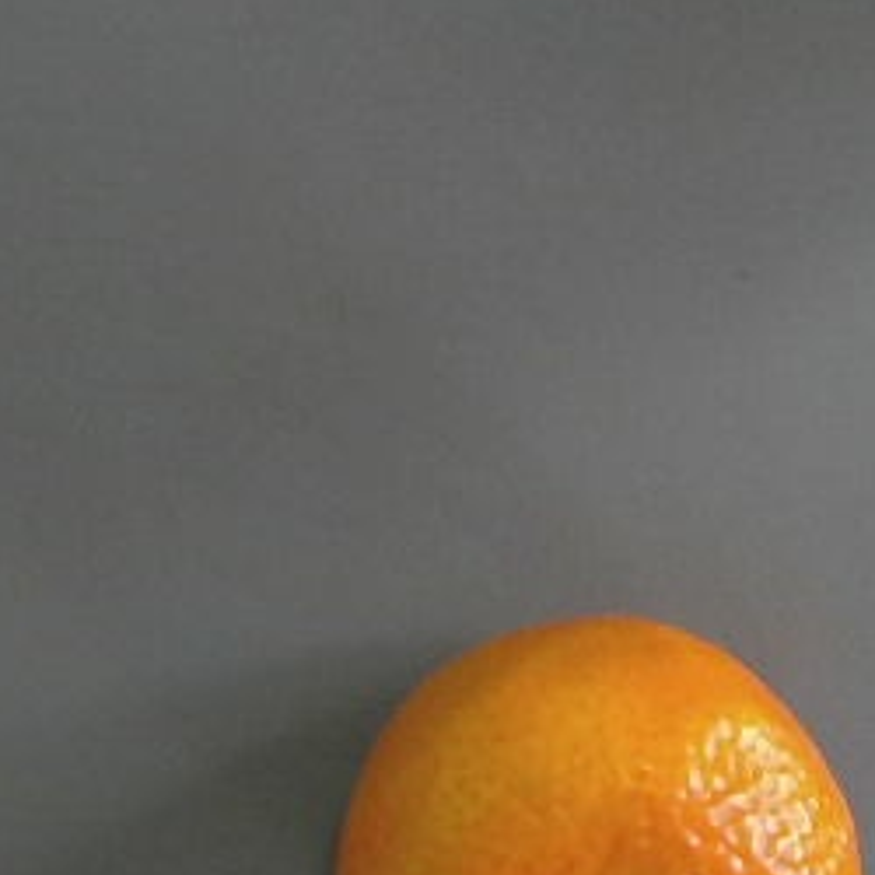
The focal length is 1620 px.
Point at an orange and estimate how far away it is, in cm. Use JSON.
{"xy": [600, 848], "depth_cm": 20.0}
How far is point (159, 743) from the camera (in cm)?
25.3
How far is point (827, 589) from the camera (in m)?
0.260
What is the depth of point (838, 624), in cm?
26.0
